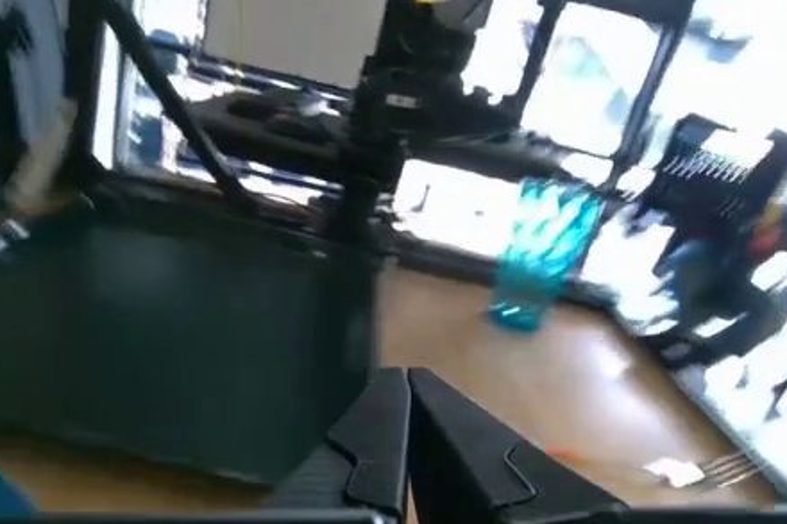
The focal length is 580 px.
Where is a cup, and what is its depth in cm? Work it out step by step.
Pixel: (542, 256)
Edge pixels: (522, 331), (567, 182)
Span in the image = √((567 − 522)² + (331 − 182)²) = 156 px
Real span ≈ 17.1 cm
Distance from the camera = focal length × real span / span in the image = 580 × 17.1 / 156 = 63.6 cm
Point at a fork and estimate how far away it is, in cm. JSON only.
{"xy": [676, 474], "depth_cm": 45.9}
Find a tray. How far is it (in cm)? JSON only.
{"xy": [133, 328], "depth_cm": 45.6}
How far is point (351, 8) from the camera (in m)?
2.907
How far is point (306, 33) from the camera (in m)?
2.983
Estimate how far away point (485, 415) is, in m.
0.083
